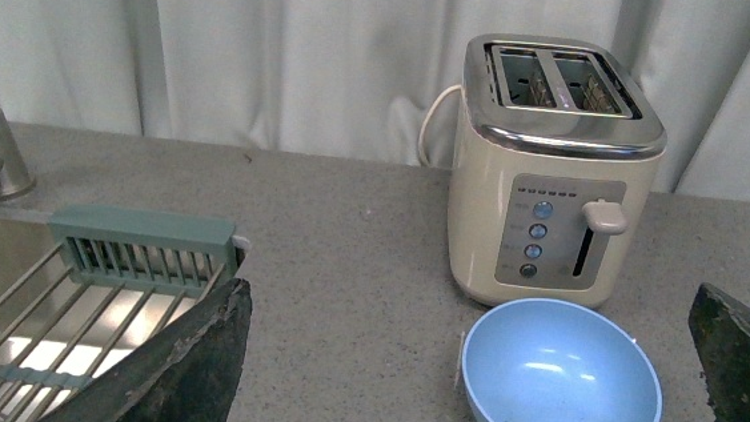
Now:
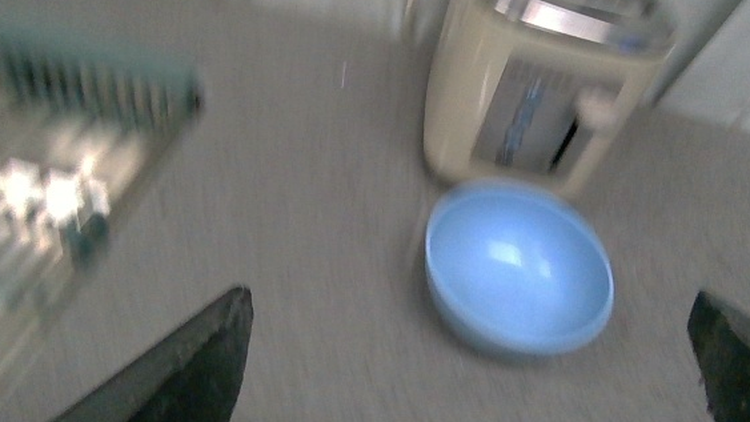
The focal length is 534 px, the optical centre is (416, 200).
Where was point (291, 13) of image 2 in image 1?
[315, 159]
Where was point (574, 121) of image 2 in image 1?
[588, 226]
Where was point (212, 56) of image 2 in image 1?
[248, 208]
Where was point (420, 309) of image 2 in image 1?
out of view
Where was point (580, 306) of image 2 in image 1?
[630, 411]
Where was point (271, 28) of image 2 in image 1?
[299, 174]
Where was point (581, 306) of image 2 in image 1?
[632, 411]
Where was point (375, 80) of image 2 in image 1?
[398, 209]
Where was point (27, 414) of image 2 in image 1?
out of view
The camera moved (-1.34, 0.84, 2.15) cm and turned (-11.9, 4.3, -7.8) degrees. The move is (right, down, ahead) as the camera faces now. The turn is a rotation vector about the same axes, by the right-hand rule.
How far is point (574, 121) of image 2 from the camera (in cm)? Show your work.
Match in image 1: (588, 226)
Lens distortion: small
Corrected for the turn = (588, 226) rotated by (11.9, -4.3, 7.8) degrees = (548, 136)
Disparity in x = 548 - 574 = -26 px
Pixels from centre = 548 - 416 = 132 px
Depth = (focal length * move right - pixels from centre * move ahead) / disparity = (534 * (-1.34) - 132 * 2.15) / (-26) = (-715.56 - 283.8) / (-26) = -999.36 / (-26) = 38.4 cm
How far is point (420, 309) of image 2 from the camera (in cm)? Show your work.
Match in image 1: out of view, so can't triangulate
Depth by eye ~ 39.6 cm
